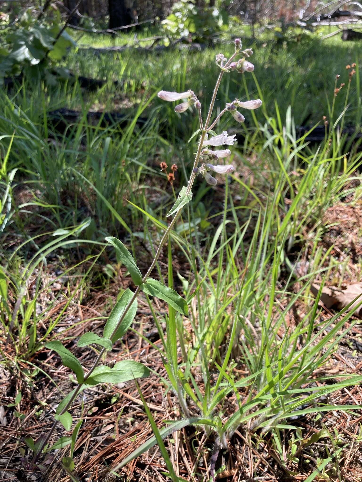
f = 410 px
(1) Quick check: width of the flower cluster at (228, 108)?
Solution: 73 mm
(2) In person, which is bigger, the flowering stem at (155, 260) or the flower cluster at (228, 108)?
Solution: The flowering stem
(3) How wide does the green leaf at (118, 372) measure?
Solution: 17 mm
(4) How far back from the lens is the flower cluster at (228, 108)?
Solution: 340 mm
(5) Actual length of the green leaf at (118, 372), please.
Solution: 52 mm
